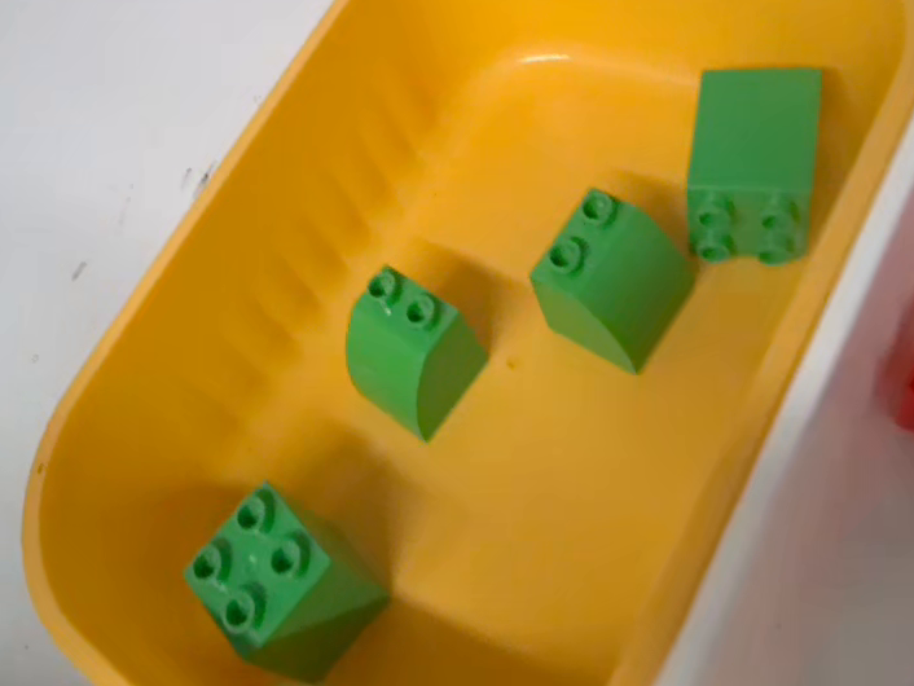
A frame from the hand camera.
The breadth of the curved green lego located at column 416, row 356 is about 0.039 meters.
